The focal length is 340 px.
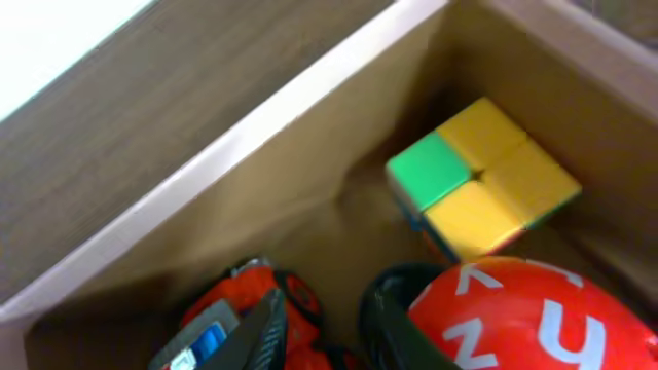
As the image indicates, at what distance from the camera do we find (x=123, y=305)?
133mm

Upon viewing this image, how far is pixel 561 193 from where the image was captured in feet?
0.38

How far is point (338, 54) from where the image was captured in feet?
0.34

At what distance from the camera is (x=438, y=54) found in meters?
0.13

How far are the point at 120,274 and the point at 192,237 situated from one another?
0.03 meters

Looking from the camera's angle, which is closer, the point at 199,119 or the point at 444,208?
the point at 444,208

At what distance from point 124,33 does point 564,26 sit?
1.132 feet

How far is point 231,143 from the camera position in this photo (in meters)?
0.10

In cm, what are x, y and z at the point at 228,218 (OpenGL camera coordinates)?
(-4.0, -1.3, -13.1)

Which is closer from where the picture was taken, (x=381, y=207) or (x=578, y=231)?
(x=578, y=231)

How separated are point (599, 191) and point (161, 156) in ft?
0.83

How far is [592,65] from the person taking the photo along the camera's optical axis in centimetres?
8.6

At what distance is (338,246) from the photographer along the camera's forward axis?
0.601 feet

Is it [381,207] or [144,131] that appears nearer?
[381,207]

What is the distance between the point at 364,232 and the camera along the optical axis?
0.597 feet

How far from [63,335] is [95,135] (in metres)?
0.21

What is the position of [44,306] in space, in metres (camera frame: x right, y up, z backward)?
(-0.092, -0.039, -0.106)

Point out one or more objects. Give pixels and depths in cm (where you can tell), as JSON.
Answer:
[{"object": "red toy", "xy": [239, 301]}, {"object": "container", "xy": [269, 122], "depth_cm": 10.6}, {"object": "yellow-green cube", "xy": [481, 176], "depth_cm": 12.7}, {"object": "red ball", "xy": [514, 319]}]
